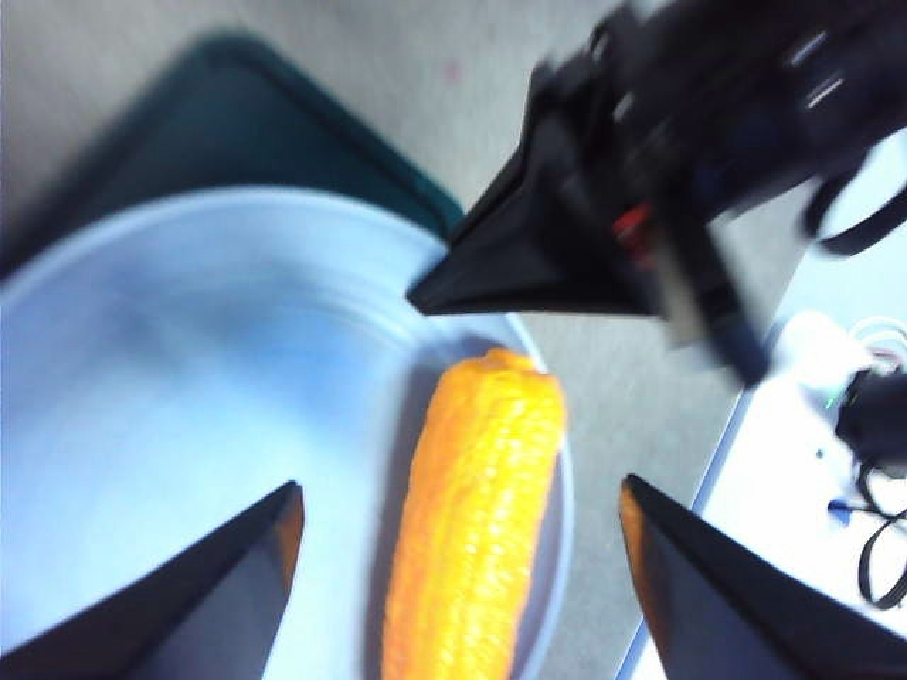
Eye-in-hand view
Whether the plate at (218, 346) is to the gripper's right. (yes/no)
no
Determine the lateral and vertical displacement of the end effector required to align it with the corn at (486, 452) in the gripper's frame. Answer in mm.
right by 7mm and down by 44mm
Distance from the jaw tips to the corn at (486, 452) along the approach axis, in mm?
90mm
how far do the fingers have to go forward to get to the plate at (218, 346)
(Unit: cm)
13.1cm
